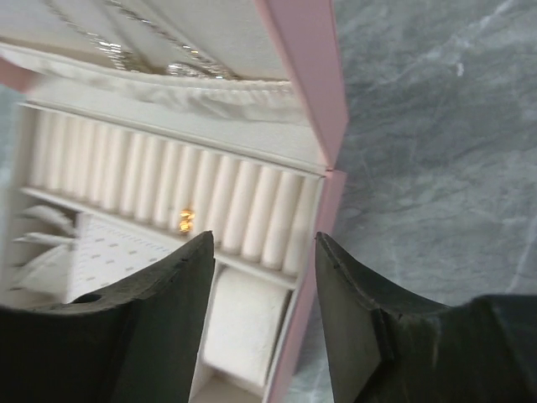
1. The box at x=122, y=150: nearer than 0.07 m to the end effector's fingertips?
No
2. Left of the end effector or right of it, where's the lid at x=44, y=37? Tell me briefly.
I'd say left.
3. How much farther forward along the approach axis is the lid at x=44, y=37 than the fingertips (m)? No need to be exact. Tell me briefly.
0.08 m from the fingertips.
